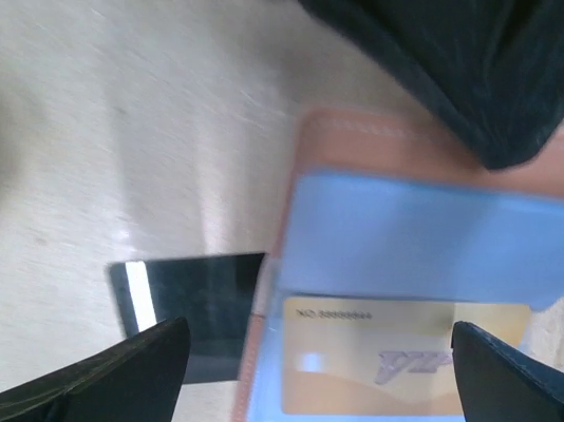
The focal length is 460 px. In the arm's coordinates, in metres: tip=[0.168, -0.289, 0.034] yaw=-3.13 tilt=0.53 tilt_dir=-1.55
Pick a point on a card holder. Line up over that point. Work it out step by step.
Card holder: pixel (383, 164)
Where the gripper would land: (319, 322)
Offset right in the picture ≈ 0.017 m
Offset up in the picture ≈ 0.057 m
Picture right, in the arm's axes = (cos(yaw), sin(yaw)) = (cos(-3.13), sin(-3.13)) = (-1.000, -0.012)
Picture up, in the arm's axes = (-sin(yaw), cos(yaw)) = (0.012, -1.000)
Move = offset right × picture right + offset up × picture up = 0.017 × (-1.000, -0.012) + 0.057 × (0.012, -1.000) = (-0.016, -0.057) m
Goal = tip + move = (0.168, -0.289) + (-0.016, -0.057) = (0.152, -0.346) m
Length of the move = √((-0.016)² + (-0.057)²) = 0.059 m
Lined up before moving (within 0.02 m)? 0.059 ≥ 0.02, so no
